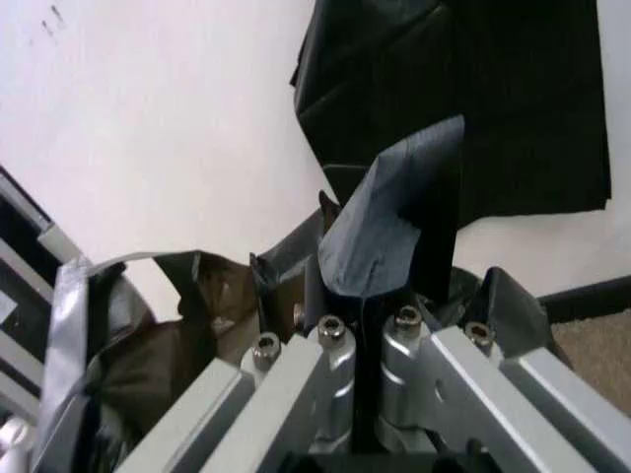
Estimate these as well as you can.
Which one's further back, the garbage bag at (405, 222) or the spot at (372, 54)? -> the spot at (372, 54)
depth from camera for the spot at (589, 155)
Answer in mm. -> 334 millimeters
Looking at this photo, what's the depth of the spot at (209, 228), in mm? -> 585 millimeters
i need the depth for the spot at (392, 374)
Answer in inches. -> 3.6 inches
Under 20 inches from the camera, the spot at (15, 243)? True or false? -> false
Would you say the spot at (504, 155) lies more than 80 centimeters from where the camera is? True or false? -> false
